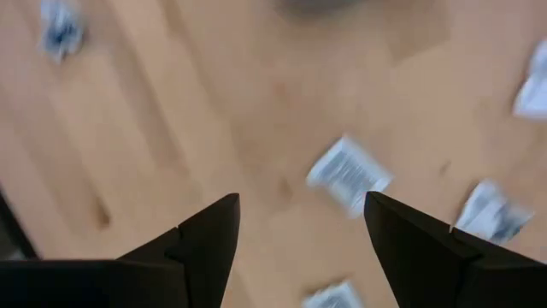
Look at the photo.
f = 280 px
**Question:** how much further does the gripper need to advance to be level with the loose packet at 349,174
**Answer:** 4.5in

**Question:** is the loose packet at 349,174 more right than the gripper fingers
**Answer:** yes

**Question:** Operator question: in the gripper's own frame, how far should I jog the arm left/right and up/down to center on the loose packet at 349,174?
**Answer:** right: 2.0in, down: 1.5in

